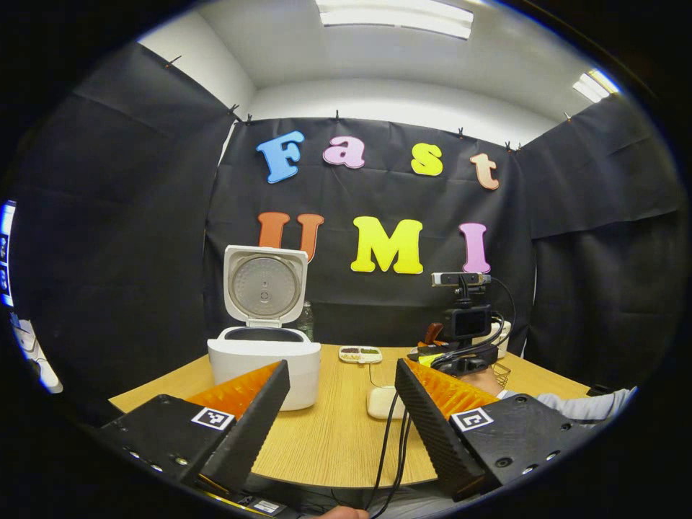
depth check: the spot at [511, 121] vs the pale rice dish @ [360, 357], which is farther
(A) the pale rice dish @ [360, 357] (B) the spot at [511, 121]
B
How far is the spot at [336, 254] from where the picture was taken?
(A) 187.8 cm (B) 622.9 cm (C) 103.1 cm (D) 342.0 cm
C
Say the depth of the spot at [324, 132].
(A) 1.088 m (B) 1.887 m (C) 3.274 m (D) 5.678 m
A
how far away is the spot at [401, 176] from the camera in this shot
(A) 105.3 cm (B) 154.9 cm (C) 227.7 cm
A
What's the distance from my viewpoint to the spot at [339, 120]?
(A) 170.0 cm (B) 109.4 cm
B
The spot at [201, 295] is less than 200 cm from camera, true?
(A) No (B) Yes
B
